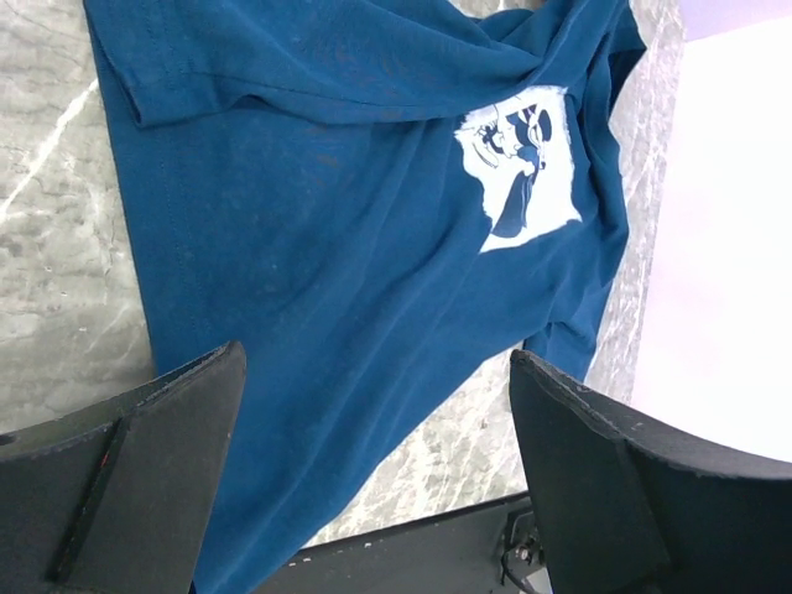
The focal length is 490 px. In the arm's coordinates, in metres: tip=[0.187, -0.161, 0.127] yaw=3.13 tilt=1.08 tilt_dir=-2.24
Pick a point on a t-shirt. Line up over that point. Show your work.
T-shirt: at (373, 194)
Going straight down, the gripper lands at: (201, 320)
Error right in the image ≈ 0.102 m
Error up in the image ≈ 0.064 m
Image right, in the arm's axes = (cos(yaw), sin(yaw)) = (cos(3.13), sin(3.13)) = (-1.000, 0.012)
Image up, in the arm's axes = (-sin(yaw), cos(yaw)) = (-0.012, -1.000)
Move = error right × image right + error up × image up = 0.102 × (-1.000, 0.012) + 0.064 × (-0.012, -1.000) = (-0.103, -0.063) m
Target = tip + move = (0.187, -0.161) + (-0.103, -0.063) = (0.084, -0.224) m
Distance to move = √((-0.103)² + (-0.063)²) = 0.121 m
Lined up already (within 0.02 m)? 0.121 ≥ 0.02, so no
